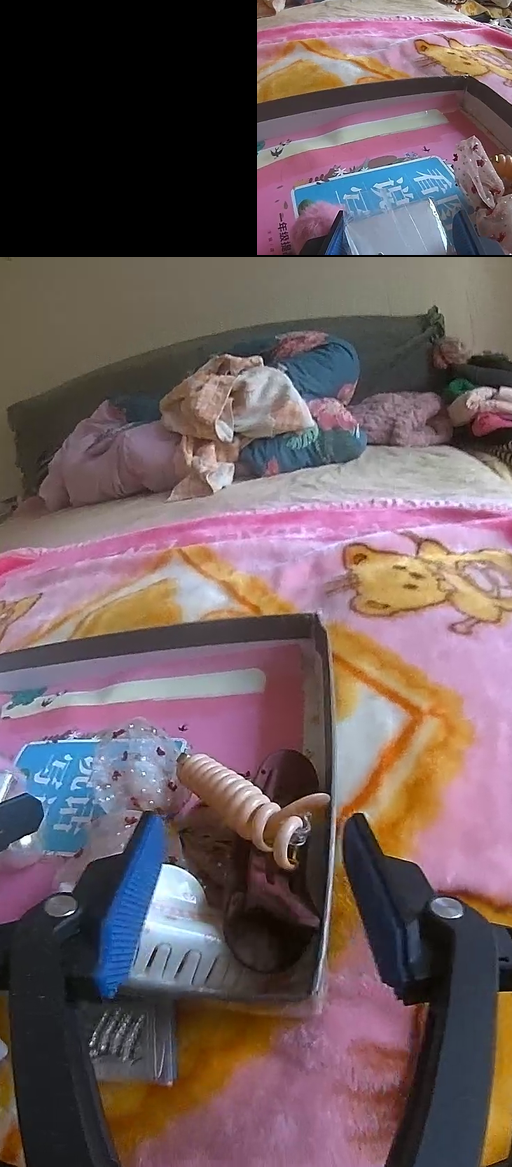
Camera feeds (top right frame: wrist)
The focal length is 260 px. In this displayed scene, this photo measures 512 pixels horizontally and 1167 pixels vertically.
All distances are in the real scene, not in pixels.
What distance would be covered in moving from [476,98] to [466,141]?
0.416 ft

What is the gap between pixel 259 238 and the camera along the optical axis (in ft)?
0.47

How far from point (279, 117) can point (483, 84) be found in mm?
208

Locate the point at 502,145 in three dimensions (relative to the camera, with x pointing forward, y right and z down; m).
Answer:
(0.232, 0.115, 0.016)

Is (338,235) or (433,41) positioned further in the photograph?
(433,41)

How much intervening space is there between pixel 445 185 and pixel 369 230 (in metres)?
0.10

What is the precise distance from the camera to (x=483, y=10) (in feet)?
4.55

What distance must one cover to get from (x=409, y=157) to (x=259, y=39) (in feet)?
1.39

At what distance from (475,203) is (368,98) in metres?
0.14

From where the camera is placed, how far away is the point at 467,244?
0.283 feet

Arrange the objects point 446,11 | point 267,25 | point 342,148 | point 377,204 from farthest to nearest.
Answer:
point 446,11 → point 267,25 → point 342,148 → point 377,204

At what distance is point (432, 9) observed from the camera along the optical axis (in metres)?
0.84

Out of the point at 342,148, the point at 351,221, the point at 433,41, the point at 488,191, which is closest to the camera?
the point at 351,221

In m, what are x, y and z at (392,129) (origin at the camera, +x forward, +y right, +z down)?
(0.243, 0.007, 0.001)

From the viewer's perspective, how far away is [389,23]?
1.915 ft

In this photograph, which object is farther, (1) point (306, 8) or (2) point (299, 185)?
(1) point (306, 8)

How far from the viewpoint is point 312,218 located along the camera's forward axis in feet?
0.39

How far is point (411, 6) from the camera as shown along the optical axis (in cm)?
88.9

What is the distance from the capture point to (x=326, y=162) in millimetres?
202

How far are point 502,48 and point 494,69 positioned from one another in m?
0.13

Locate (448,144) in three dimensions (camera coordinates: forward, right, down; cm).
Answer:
(23.0, 5.8, 1.5)

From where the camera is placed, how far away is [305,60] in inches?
14.95
